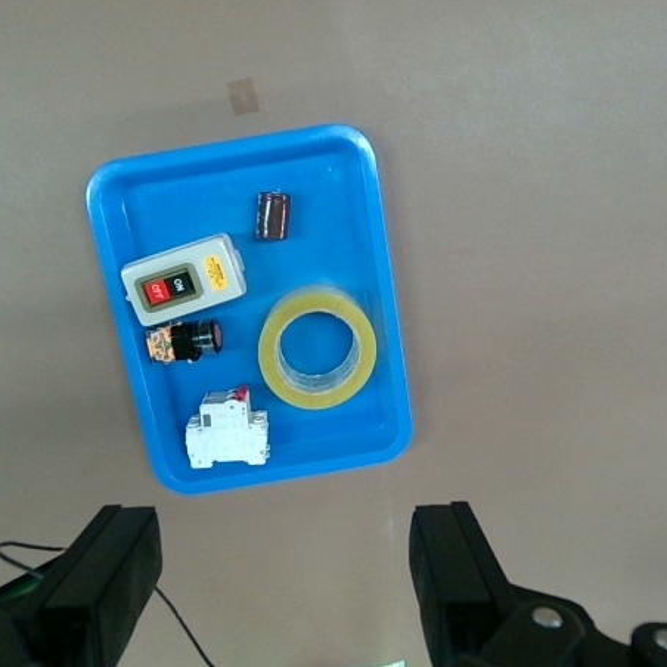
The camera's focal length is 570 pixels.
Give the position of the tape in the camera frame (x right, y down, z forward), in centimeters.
(0.3, 6.8, 54.6)
